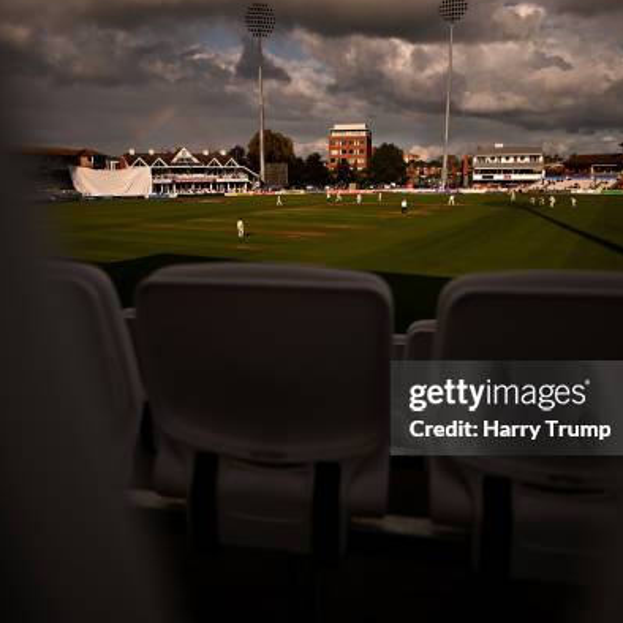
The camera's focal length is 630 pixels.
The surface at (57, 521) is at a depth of 107.2 cm.
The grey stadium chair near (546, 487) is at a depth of 119.4 cm.
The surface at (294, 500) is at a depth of 121.1 cm.
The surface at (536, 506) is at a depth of 119.3 cm.
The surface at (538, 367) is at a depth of 114.9 cm.
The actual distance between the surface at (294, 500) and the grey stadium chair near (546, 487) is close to 48.1 cm.
